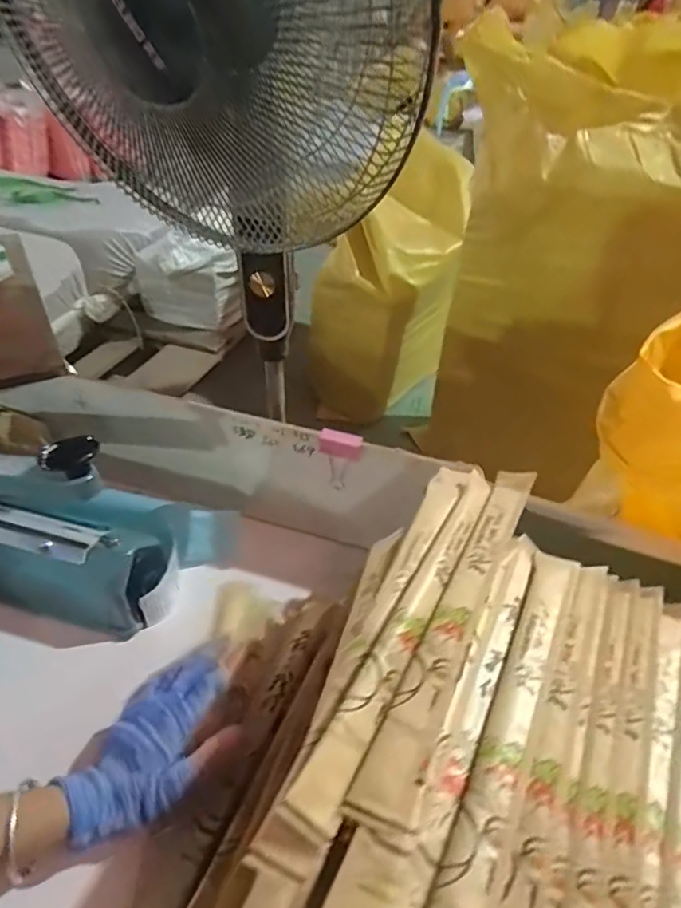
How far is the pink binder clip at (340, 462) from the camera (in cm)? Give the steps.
Opposite edges: (338, 430), (338, 490)
Actual size ≈ 5.8 cm
Size in pixels = 490 - 430 = 60 px
Focal length ≈ 550 px
Depth = focal length · actual size / size in pixels = 550 · 5.8 / 60 = 53.2 cm
